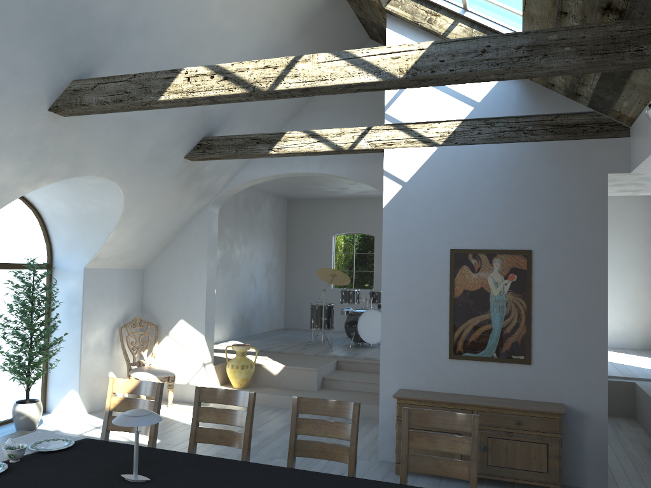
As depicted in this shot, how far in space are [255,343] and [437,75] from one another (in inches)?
291

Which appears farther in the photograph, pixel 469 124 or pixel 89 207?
pixel 89 207

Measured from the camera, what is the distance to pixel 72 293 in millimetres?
6975

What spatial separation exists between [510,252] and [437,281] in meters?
0.73

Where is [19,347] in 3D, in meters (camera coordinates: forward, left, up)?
(6.08, 3.30, -1.12)

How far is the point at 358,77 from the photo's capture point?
12.3 ft

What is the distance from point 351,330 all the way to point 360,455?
4.35 m

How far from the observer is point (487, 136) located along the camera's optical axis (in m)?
5.38

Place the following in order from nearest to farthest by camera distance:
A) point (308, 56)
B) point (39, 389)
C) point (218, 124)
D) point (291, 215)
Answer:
point (308, 56) → point (218, 124) → point (39, 389) → point (291, 215)

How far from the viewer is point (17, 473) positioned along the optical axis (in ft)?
9.78

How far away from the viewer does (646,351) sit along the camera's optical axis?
10.2 meters

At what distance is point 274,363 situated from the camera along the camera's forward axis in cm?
820

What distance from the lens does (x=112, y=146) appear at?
5481 mm

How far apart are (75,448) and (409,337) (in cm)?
315

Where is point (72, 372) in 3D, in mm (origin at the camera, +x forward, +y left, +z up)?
(6910, 3098, -1570)

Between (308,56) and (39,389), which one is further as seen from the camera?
(39,389)

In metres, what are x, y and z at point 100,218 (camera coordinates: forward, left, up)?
(6.66, 2.65, 0.30)

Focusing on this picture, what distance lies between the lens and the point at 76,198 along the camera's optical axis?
21.3 ft

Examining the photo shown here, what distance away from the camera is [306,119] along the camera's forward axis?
7.35 m

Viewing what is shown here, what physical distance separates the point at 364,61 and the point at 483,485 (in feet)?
12.2

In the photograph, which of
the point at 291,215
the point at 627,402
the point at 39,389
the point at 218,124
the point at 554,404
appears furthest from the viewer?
the point at 291,215

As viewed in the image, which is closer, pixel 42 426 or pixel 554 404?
pixel 554 404

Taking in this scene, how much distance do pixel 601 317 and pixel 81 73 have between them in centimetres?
485
